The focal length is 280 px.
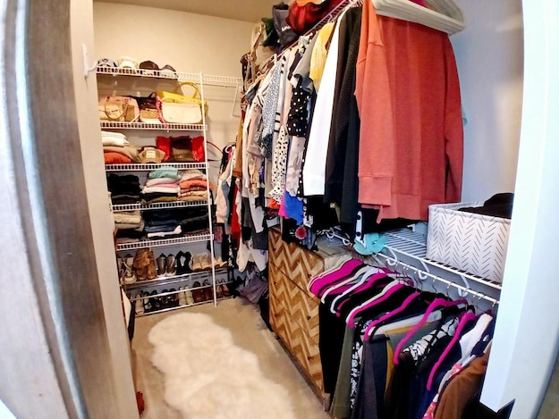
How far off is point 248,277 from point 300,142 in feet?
6.22

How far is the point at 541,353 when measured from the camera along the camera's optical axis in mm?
517

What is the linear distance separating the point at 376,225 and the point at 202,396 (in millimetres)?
1354

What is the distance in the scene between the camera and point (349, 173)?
93 centimetres

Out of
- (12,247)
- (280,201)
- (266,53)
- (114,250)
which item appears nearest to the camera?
(12,247)

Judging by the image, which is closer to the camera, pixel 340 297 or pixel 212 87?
pixel 340 297

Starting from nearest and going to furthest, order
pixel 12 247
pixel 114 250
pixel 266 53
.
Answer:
pixel 12 247, pixel 114 250, pixel 266 53

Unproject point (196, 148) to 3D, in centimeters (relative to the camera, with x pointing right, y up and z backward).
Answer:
(-72, 53, -244)

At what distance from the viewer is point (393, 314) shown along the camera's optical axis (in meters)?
1.03

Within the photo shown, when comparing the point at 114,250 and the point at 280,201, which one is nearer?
the point at 114,250

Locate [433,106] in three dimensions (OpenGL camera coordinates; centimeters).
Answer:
(56, 38, -104)

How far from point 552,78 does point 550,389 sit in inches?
21.7

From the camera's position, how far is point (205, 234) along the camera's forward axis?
2.49m

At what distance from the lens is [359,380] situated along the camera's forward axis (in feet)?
3.35

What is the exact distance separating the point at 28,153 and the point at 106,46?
2.61 meters

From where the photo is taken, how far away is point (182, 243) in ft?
8.49

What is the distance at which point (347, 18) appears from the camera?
0.99m

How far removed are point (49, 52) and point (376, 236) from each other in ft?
3.74

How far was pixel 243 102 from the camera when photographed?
7.10ft

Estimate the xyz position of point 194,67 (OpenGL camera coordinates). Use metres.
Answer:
(-0.76, 1.27, -2.52)

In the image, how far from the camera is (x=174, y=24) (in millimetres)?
2391

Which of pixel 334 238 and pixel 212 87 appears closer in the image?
pixel 334 238

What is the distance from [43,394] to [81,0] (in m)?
0.80
